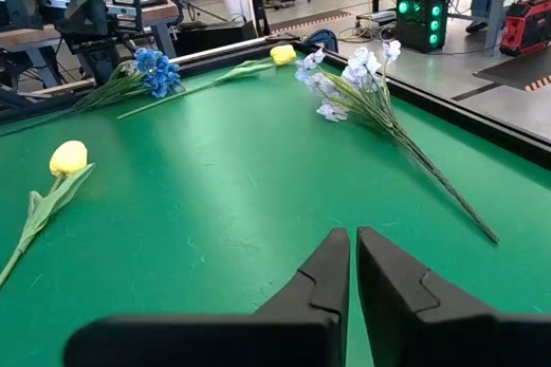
Does the yellow tulip at (71, 154) sit on the left-hand side of the gripper in this picture? Answer in JSON.
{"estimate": true}
Tell me the along-axis distance from the gripper's tips to the yellow tulip at (71, 154). Report lengths in metres. Answer in JSON.
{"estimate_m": 0.272}
